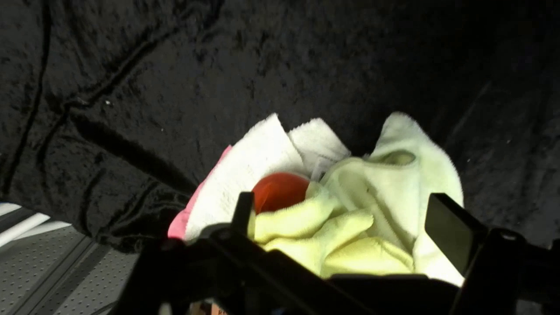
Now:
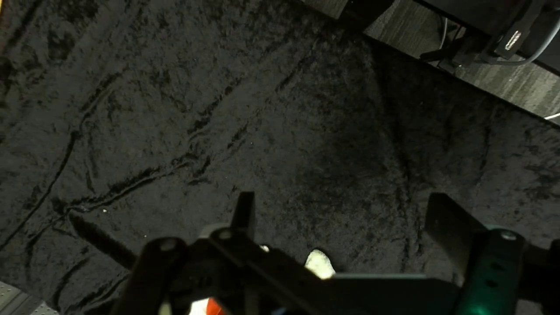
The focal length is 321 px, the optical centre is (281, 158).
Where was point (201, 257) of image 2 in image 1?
on the gripper
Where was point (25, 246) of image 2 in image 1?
[35, 162]
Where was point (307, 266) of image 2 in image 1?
[384, 138]
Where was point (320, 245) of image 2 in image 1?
[401, 105]
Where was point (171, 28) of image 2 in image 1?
out of view
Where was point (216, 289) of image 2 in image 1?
on the gripper
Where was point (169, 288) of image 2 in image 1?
on the gripper
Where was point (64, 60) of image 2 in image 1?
out of view
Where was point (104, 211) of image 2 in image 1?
[107, 102]
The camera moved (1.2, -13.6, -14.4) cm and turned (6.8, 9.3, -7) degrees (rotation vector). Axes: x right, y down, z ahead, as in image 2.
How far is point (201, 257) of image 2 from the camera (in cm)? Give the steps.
Match in image 1: it moves with the camera, so can't triangulate
Estimated depth ≈ 11.1 cm
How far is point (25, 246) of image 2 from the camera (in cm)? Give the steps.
Match in image 1: (35, 162)
Lens distortion: small
Corrected for the turn = (35, 162) rotated by (-6.8, -9.3, 7) degrees = (-62, 165)
Parallax in x = -62 - 25 = -87 px
Pixels from centre = -62 - 281 = -343 px
Depth = (focal length · move right - pixels from centre · move ahead) / parallax = (321 · 1.2 - (-343) · (-14.4)) / (-87) = (385.2 - 4939.2) / (-87) = -4554 / (-87) = 52.3 cm
